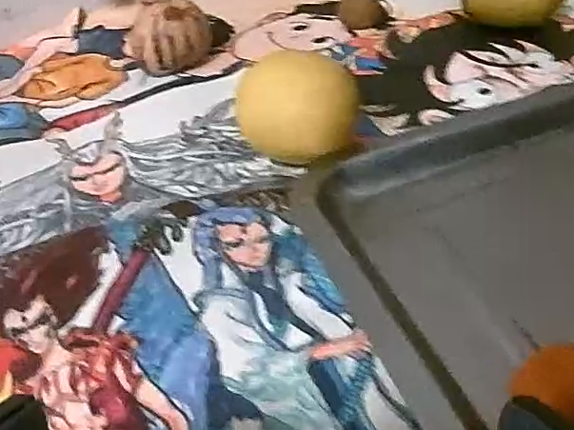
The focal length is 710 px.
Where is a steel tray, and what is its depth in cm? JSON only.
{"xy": [553, 217], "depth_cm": 28.8}
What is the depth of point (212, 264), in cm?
28.6
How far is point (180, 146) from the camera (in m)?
0.369
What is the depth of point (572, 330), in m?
0.240
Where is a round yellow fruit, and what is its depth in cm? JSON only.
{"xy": [300, 101], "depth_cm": 31.6}
